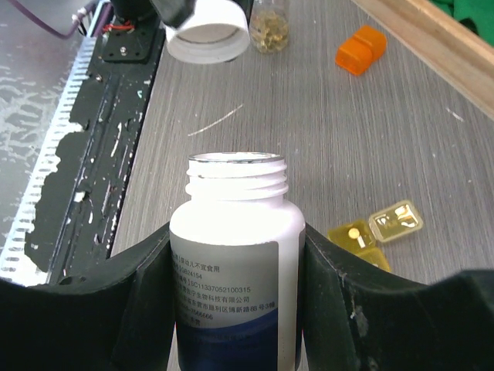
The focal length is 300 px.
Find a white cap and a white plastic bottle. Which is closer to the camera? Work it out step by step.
White cap: pixel (213, 36), depth ≈ 14.0 cm
White plastic bottle: pixel (237, 236), depth ≈ 9.2 cm
Comparison: 9.2 < 14.0
Closer: white plastic bottle
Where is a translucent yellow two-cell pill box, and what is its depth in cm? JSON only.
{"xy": [391, 223], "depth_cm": 27.8}
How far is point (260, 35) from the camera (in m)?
0.391
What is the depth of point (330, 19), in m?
0.423
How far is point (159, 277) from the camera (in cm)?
10.2
